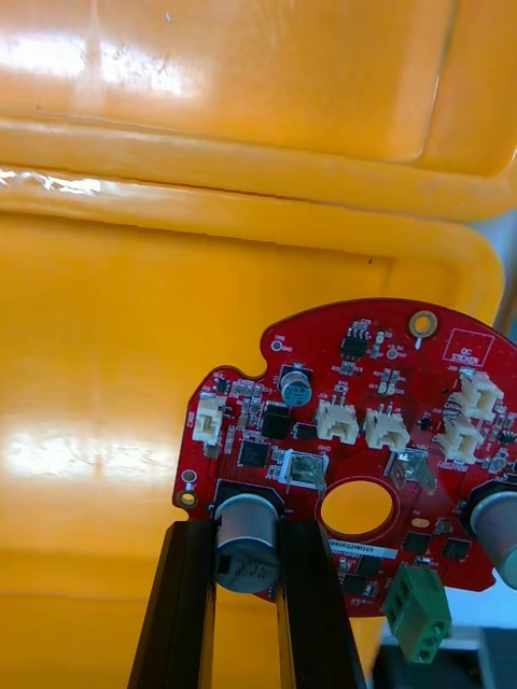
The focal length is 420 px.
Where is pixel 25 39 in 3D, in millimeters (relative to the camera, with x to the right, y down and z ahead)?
(-96, -127, 179)

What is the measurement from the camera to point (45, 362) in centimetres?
23.1

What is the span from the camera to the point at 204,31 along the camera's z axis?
181mm

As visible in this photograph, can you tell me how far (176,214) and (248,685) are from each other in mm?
292

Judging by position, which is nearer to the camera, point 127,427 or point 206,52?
point 206,52

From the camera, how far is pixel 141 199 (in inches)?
5.59

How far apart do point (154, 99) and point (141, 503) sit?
22.7 centimetres

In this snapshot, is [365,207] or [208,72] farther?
[208,72]

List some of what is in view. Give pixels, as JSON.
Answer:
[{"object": "circuit board", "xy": [354, 432]}]

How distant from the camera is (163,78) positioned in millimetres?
186

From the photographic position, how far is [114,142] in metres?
0.135

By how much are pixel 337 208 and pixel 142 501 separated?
21.3cm

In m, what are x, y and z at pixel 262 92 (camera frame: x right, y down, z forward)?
(0.006, -0.109, 0.189)

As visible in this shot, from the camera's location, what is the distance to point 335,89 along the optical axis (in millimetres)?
190

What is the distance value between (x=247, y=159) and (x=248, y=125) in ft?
0.222

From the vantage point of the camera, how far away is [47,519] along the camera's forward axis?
10.53 inches

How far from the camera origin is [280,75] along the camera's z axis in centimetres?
18.7
